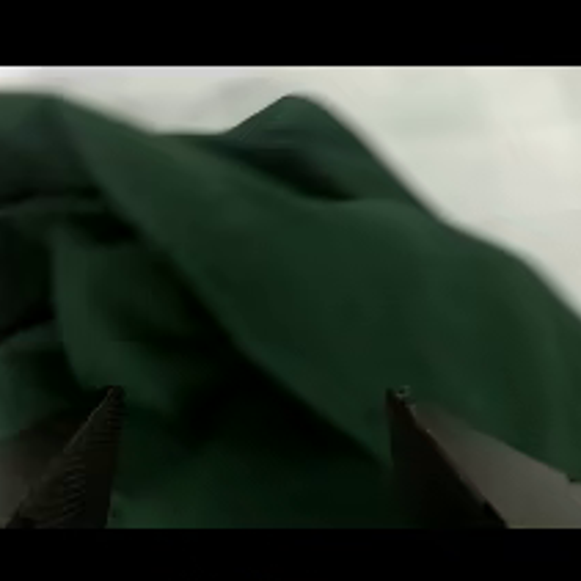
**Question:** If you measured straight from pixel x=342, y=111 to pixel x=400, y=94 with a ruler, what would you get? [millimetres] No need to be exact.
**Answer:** ~27mm

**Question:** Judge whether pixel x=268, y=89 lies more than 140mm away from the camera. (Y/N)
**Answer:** Y

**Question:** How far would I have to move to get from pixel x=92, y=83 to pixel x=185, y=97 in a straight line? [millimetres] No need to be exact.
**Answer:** ~43mm

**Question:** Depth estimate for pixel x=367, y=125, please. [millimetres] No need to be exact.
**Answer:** ~301mm

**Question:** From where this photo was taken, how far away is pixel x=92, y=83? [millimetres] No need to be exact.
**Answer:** ~297mm

